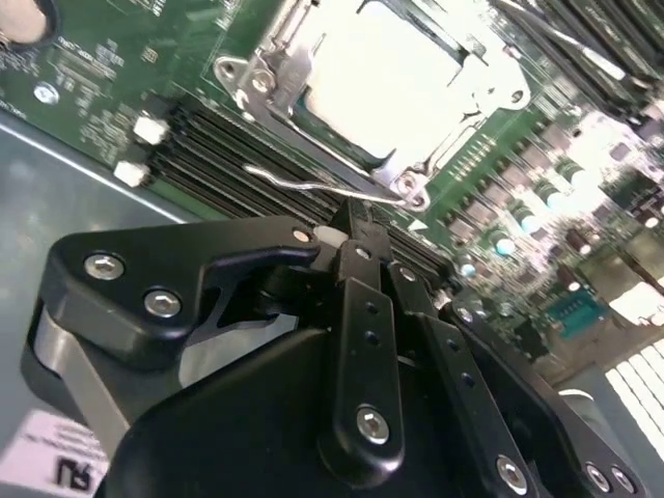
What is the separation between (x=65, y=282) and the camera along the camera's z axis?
6.5cm

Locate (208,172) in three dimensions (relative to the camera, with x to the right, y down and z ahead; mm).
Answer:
(-50, -31, 170)

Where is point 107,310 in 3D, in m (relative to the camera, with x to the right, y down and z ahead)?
(-0.035, 0.010, 0.064)

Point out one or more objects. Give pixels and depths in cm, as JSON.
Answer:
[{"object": "cpu", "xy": [388, 73], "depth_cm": 14.4}]

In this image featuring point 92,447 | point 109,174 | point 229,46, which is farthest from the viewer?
point 109,174

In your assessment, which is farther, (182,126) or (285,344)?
(182,126)

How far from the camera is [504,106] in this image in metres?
0.157

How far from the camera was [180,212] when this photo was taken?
0.590 ft

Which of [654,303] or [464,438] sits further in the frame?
[654,303]

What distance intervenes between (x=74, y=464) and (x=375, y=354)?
77 millimetres

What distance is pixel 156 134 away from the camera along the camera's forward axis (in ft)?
0.480

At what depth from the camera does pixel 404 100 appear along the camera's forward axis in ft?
0.490

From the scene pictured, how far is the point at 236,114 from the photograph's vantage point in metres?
0.159

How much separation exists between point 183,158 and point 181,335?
11.5 cm

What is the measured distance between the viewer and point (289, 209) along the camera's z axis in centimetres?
18.1

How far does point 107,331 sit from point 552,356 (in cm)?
20.6

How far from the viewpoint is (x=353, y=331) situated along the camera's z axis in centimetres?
8.2

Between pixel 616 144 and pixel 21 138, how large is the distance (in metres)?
0.237
